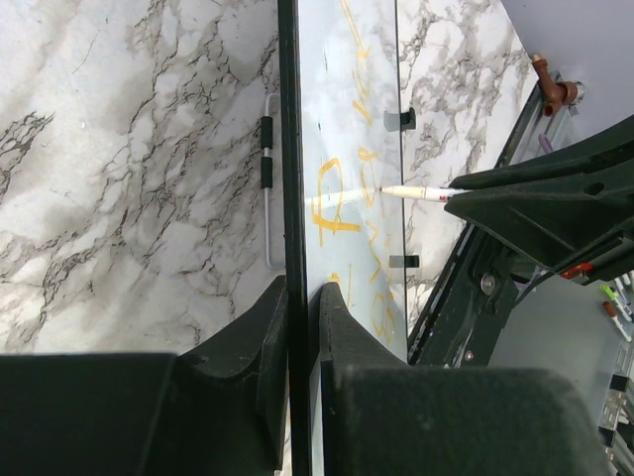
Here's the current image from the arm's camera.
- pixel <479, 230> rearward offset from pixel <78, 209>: 25.0 centimetres
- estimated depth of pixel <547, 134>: 62.7 centimetres
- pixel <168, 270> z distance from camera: 29.1 centimetres
